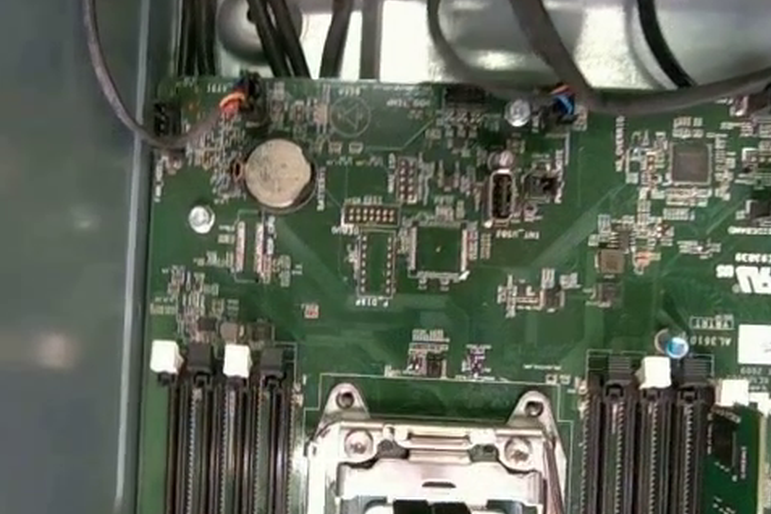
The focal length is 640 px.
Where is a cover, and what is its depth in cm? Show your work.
Location: (432, 446)
Endpoints: (306, 486), (565, 495)
Span in the image = √((565 − 306)² + (495 − 486)²) = 259 px
Real span ≈ 7.6 cm
Distance from the camera = focal length × real span / span in the image = 640 × 7.6 / 259 = 18.8 cm
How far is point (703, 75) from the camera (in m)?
0.20
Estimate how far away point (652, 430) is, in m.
0.18
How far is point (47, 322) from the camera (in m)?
0.15
